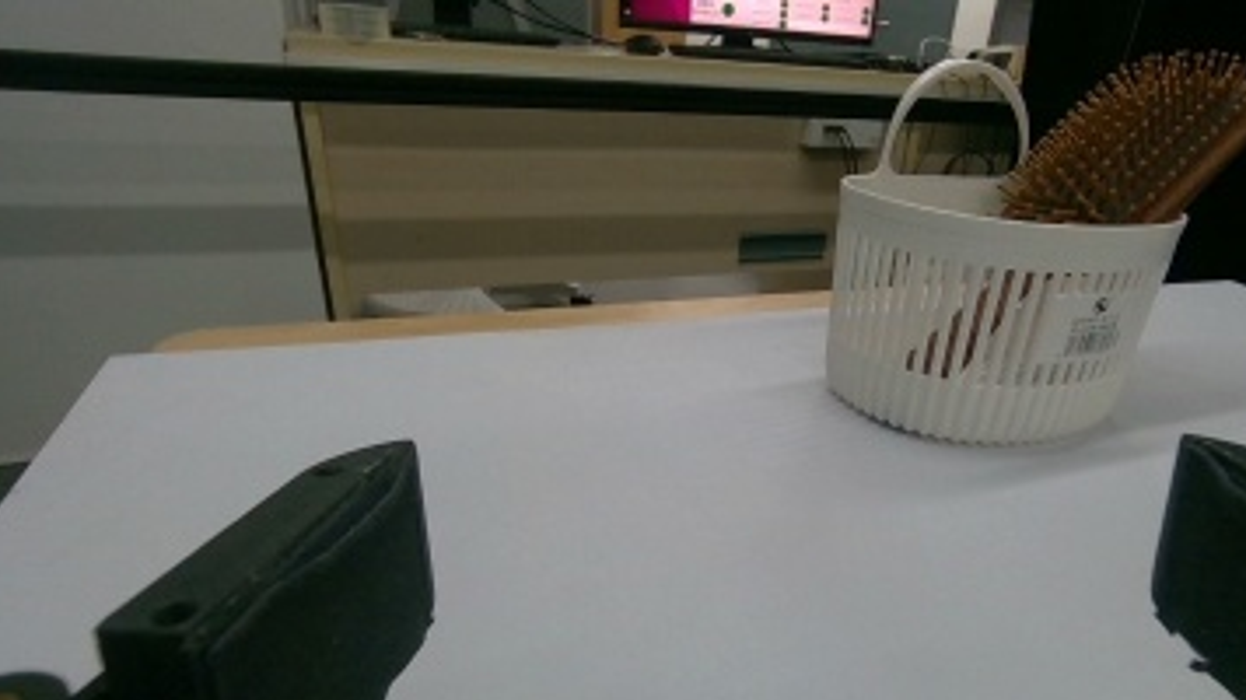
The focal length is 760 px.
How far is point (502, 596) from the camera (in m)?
0.231
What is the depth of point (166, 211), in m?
1.160
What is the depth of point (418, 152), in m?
1.287
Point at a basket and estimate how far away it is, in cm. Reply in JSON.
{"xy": [992, 306], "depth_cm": 30.6}
